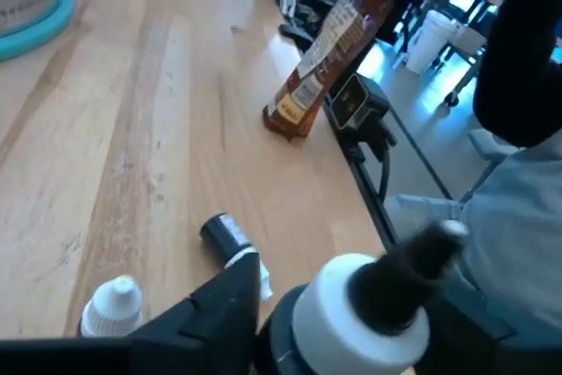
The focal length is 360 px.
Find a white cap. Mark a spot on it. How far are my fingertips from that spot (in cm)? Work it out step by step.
Where the fingertips would meet: at (322, 263), depth: about 11.0 cm
White cap: at (112, 315), depth: about 11.3 cm
Forward = object depth - fingertip depth = 11.3 - 11.0 = 0.3 cm
Right of the fingertips: about -6.7 cm
Down from the fingertips: about 1.7 cm
Total distance = sqrt(forward^2 + right^2 + down^2) = sqrt(0.3^2 + (-6.7)^2 + 1.7^2) = 6.9 cm
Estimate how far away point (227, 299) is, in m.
0.073
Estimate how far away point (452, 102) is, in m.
3.408
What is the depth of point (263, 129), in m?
0.305
